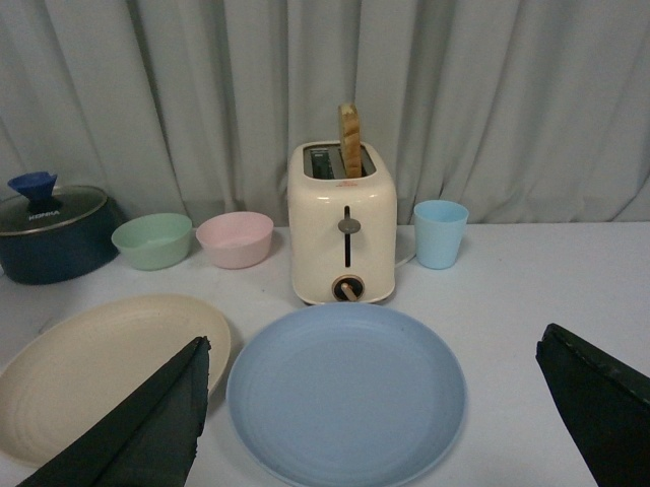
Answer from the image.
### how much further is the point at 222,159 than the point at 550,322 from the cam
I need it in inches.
~5.3 inches.

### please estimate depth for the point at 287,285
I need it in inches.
~22.7 inches.

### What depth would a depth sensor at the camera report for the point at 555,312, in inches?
~20.1 inches.

